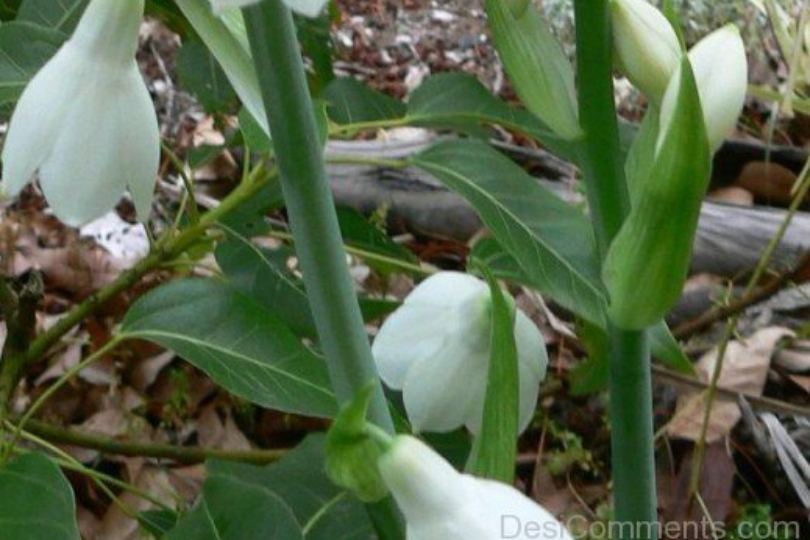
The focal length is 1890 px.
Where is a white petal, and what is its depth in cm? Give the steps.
Pixel: (38, 120)
Edges: (5, 194), (69, 47)
Span in the image = sqrt((69 - 5)^2 + (194 - 47)^2) = 160 px
Physical span: about 2.9 cm
Depth = focal length * physical span / span in the image = 1890 * 2.9 / 160 = 34.3 cm
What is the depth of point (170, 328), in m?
0.430
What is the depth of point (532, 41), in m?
0.361
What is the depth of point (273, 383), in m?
0.404
